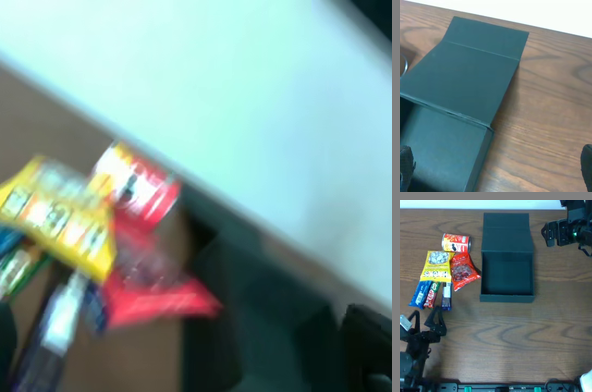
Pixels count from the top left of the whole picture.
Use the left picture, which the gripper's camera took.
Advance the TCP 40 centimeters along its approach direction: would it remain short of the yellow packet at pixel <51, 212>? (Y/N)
N
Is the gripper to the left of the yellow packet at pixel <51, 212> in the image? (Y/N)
N
